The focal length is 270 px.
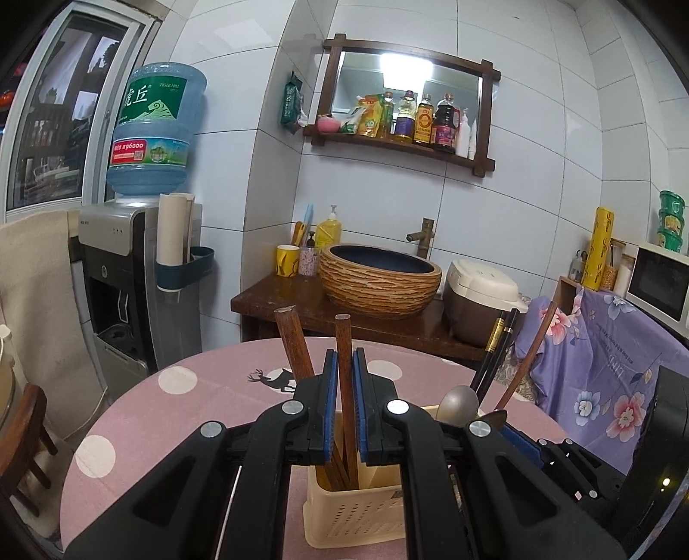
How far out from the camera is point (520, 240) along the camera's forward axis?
3.118 ft

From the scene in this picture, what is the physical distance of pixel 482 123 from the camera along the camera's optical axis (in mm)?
802

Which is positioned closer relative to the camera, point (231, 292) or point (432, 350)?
point (432, 350)

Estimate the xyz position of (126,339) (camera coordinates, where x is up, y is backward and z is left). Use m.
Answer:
(-0.158, -0.605, 0.682)

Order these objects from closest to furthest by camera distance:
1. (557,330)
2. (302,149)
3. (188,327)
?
(557,330) < (188,327) < (302,149)

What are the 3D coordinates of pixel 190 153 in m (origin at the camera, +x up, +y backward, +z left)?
(0.422, -0.642, 0.481)

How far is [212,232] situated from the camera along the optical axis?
710 millimetres

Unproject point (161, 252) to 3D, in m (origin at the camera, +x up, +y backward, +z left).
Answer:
(0.085, -0.503, 0.427)

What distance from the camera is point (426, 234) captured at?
0.92 meters

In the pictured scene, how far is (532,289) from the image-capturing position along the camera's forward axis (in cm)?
100.2

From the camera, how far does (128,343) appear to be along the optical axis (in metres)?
0.59

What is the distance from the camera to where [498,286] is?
55.7 centimetres

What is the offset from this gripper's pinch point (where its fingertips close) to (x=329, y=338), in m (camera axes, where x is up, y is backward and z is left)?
(-0.074, -0.447, 0.035)

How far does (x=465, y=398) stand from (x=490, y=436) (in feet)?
0.34

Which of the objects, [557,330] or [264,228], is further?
[264,228]

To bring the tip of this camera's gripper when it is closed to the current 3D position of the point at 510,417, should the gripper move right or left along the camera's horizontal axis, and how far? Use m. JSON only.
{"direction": "right", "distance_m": 0.303}

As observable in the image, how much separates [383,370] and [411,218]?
696 millimetres

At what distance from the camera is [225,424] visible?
29.9 cm

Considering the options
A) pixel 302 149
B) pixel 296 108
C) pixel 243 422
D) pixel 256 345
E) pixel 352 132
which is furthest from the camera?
pixel 302 149

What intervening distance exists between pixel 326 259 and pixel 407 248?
0.44m

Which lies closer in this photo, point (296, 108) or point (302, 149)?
point (296, 108)

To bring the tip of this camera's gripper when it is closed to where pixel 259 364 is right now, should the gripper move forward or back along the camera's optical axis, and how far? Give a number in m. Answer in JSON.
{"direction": "forward", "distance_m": 0.314}

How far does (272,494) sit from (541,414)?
560mm

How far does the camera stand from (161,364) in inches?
24.23

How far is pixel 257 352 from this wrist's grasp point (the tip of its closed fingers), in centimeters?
39.6

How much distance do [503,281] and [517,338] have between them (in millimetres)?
186

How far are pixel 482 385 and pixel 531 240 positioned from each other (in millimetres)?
1068
